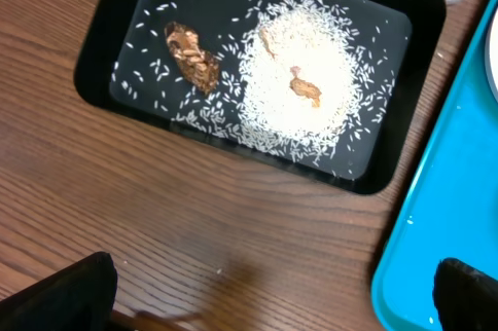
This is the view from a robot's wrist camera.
Query: width of the brown scrap @ x=199, y=65?
Result: The brown scrap @ x=199, y=65: about 0.024 metres.
Query: Need to know how long the brown scrap @ x=199, y=65 is before moving on.
Result: Maybe 0.066 metres.
Query: camera to the brown scrap @ x=199, y=65 distance pls
Result: The brown scrap @ x=199, y=65 sits about 0.275 metres away.
